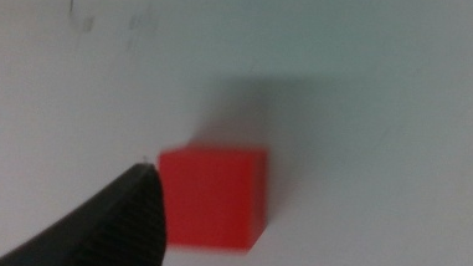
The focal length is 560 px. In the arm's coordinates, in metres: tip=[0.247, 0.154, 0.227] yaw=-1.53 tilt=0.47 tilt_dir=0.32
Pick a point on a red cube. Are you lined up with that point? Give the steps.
Red cube: at (211, 174)
Going straight down, the gripper lands at: (363, 146)
Gap right in the picture ≈ -0.078 m
Gap up in the picture ≈ -0.012 m
Picture right, in the arm's axes = (cos(yaw), sin(yaw)) = (cos(-1.53), sin(-1.53)) = (0.041, -0.999)
Picture up, in the arm's axes = (-sin(yaw), cos(yaw)) = (0.999, 0.041)
Move = gap right × picture right + gap up × picture up = -0.078 × (0.041, -0.999) + (-0.012) × (0.999, 0.041) = (-0.015, 0.077) m
New position = tip + move = (0.247, 0.154) + (-0.015, 0.077) = (0.232, 0.231) m
Length of the move = √((-0.015)² + 0.077²) = 0.078 m
Lined up (within 0.02 m)? 0.078 ≥ 0.02, so no
